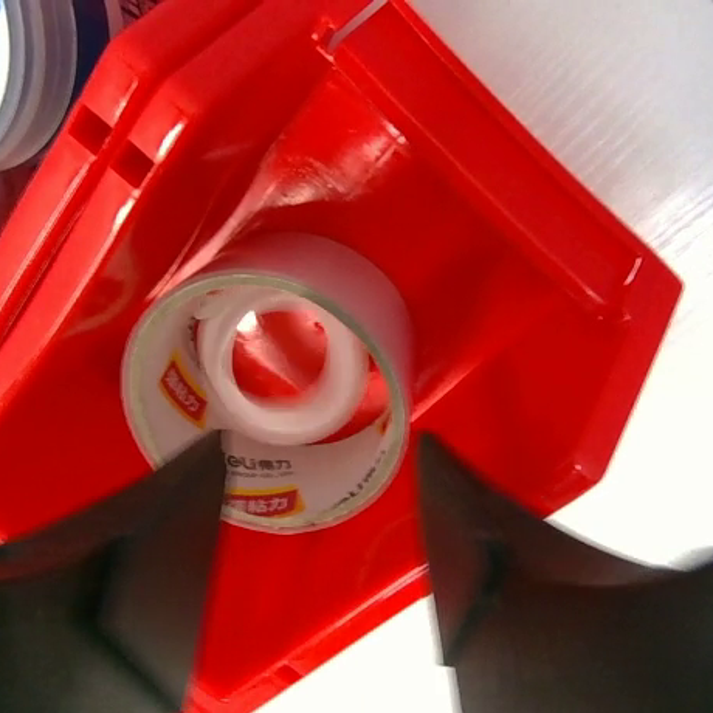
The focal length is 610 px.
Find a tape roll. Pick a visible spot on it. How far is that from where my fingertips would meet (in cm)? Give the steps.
Where the fingertips would meet: pixel (319, 445), depth ≈ 14.9 cm
Tape roll: pixel (296, 479), depth ≈ 19.9 cm
Forward = object depth − fingertip depth = 19.9 − 14.9 = 5.0 cm
Right of the fingertips ≈ -0.9 cm
Down from the fingertips ≈ 1.8 cm
Distance = √(forward² + right² + down²) = √(5.0² + (-0.9)² + 1.8²) = 5.4 cm
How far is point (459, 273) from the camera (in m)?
0.19
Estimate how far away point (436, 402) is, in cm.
20.4
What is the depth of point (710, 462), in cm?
20.8
